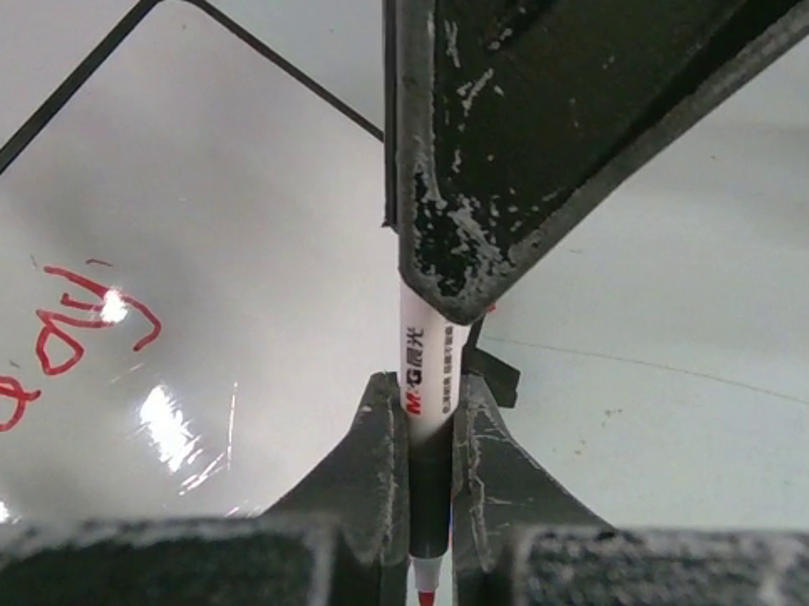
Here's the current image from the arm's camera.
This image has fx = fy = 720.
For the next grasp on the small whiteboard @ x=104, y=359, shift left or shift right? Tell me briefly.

The answer is left.

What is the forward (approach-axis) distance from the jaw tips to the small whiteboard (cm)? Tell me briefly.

The small whiteboard is 6.7 cm ahead.

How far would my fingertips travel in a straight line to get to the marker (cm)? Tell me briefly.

Around 4.4 cm, I'd say.

